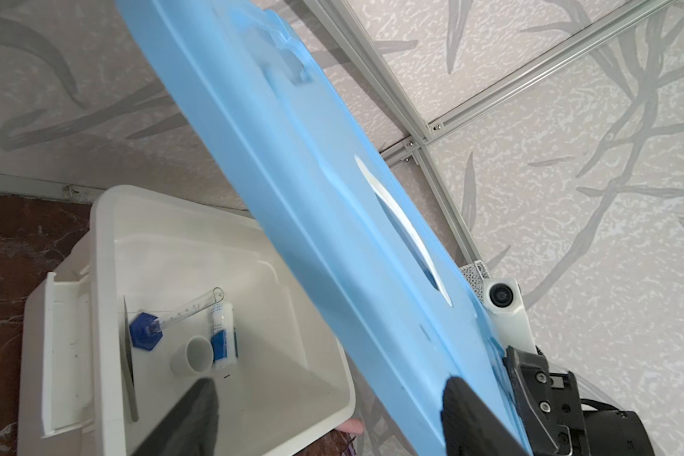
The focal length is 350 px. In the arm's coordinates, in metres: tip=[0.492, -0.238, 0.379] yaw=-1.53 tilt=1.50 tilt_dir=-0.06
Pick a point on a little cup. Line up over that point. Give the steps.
Little cup: pixel (191, 355)
Where the gripper would land: below the image
Gap right in the image ≈ 0.163 m
Gap up in the image ≈ 0.235 m
Image right, in the arm's axes = (cos(yaw), sin(yaw)) = (cos(-1.53), sin(-1.53)) = (0.041, -0.999)
Image up, in the arm's axes = (-sin(yaw), cos(yaw)) = (0.999, 0.041)
Move = gap right * image right + gap up * image up = 0.163 * (0.041, -0.999) + 0.235 * (0.999, 0.041) = (0.241, -0.153) m
Goal = tip + move = (0.492, -0.238) + (0.241, -0.153) = (0.733, -0.391) m
Distance to move = sqrt(0.241^2 + (-0.153)^2) = 0.285 m
Lined up to begin with (within 0.02 m)? 0.285 >= 0.02, so no
